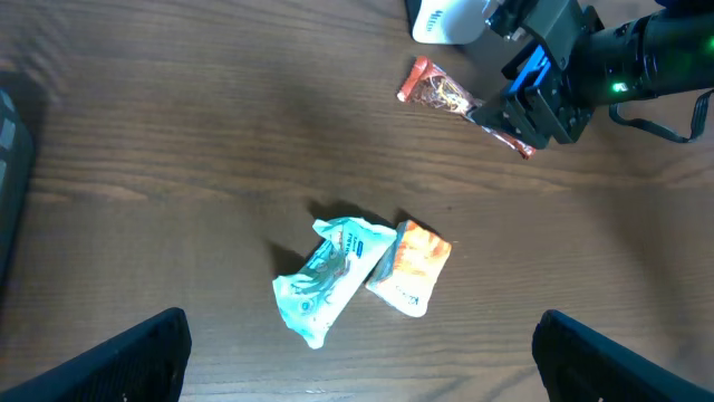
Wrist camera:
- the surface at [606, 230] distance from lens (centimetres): 41.9
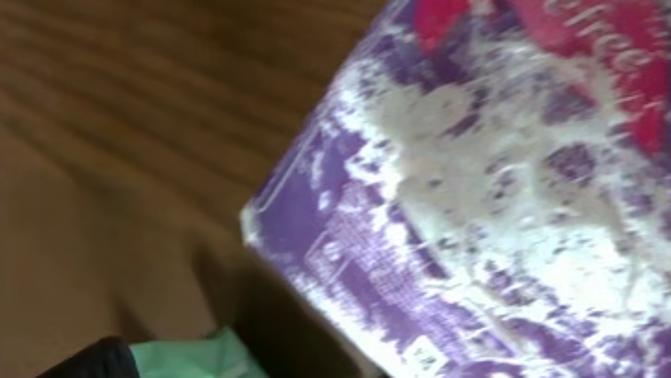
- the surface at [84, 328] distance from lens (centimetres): 29.3
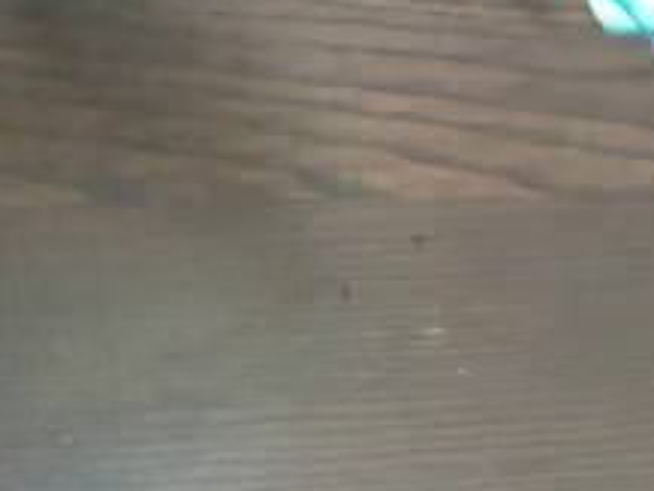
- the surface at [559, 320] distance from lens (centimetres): 40.6
